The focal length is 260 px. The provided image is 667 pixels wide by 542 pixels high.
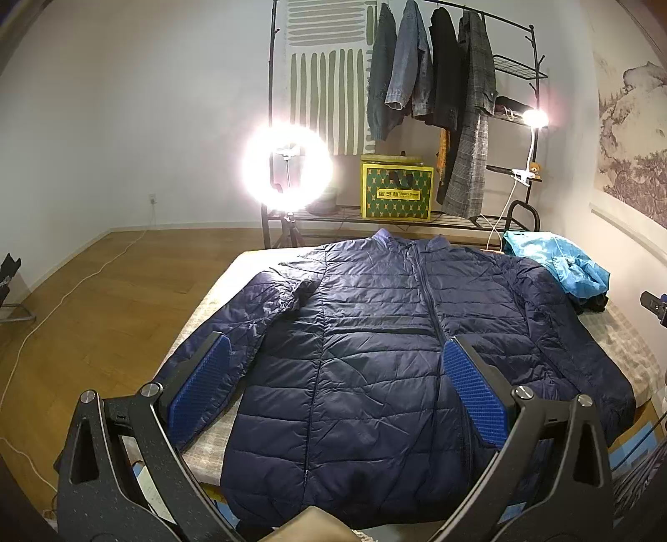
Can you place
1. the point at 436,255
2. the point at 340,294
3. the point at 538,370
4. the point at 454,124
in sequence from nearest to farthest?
the point at 538,370 → the point at 340,294 → the point at 436,255 → the point at 454,124

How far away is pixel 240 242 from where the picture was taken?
1.529 meters

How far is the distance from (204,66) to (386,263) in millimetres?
1626

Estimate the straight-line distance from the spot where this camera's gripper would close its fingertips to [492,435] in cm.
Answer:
9.2

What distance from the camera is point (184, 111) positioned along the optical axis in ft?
4.108

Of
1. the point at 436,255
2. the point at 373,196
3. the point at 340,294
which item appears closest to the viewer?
the point at 340,294

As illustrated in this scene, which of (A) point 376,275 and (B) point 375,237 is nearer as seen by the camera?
(A) point 376,275

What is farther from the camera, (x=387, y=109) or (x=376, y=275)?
(x=387, y=109)

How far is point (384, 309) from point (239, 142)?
140.8cm

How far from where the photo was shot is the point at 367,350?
36.0 cm

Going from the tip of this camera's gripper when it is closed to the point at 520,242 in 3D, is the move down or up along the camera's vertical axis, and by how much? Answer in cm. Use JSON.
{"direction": "up", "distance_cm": 10.0}

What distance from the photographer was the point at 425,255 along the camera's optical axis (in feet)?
2.057

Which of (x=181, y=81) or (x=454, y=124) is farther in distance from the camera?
(x=181, y=81)

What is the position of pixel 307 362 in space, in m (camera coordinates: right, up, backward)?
(-0.039, -0.145, -0.359)

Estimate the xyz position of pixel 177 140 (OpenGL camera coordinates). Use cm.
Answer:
(-106.1, 84.6, -135.7)

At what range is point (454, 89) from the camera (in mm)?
739

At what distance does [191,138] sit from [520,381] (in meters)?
1.910

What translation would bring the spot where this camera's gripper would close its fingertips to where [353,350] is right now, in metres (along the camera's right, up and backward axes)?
(0.030, -0.092, -0.236)

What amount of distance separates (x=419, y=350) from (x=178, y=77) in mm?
1954

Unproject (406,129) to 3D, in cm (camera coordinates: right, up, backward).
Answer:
(41.8, 77.4, -128.6)

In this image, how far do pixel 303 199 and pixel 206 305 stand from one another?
427 mm

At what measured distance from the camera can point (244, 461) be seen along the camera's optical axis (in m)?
0.226

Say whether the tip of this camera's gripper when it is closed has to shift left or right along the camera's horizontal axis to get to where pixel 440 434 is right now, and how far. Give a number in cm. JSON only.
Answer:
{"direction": "right", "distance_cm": 12.2}

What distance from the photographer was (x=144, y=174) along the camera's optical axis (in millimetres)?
1472

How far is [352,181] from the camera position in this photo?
1.217m

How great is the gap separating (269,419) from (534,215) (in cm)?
152.2

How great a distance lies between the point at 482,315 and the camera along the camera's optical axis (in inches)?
16.42
